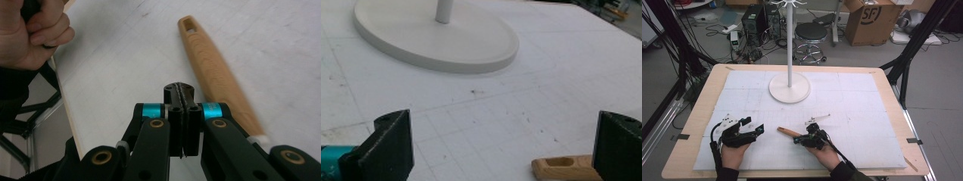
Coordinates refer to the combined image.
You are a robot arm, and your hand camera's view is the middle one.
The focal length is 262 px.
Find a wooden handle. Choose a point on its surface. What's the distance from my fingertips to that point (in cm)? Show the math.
Where the fingertips would meet: pixel (500, 132), depth ≈ 11.4 cm
Wooden handle: pixel (563, 168), depth ≈ 18.9 cm
Forward = object depth − fingertip depth = 18.9 − 11.4 = 7.5 cm
Right of the fingertips ≈ 5.2 cm
Down from the fingertips ≈ 3.1 cm
Straight-line distance = √(forward² + right² + down²) = √(7.5² + 5.2² + 3.1²) = 9.6 cm
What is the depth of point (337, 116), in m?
0.189
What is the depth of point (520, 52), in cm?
35.8
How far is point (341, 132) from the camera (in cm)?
18.0
